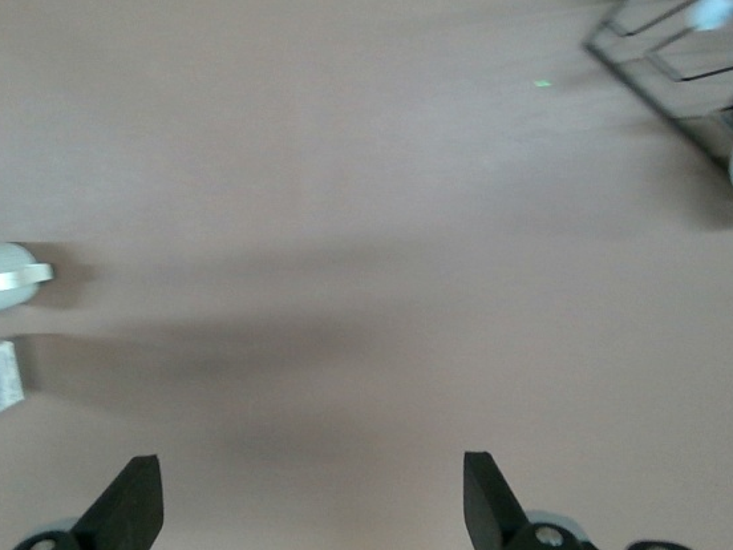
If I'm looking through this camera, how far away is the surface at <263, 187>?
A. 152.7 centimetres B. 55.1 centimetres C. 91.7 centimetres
B
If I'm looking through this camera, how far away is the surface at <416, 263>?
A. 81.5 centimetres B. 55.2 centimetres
B
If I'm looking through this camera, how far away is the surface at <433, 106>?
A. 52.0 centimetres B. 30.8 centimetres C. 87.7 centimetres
A
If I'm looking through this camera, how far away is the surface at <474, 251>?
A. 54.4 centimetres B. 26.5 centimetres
A
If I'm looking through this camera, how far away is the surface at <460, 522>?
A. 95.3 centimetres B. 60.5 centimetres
B
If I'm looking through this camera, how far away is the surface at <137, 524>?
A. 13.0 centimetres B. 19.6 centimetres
A
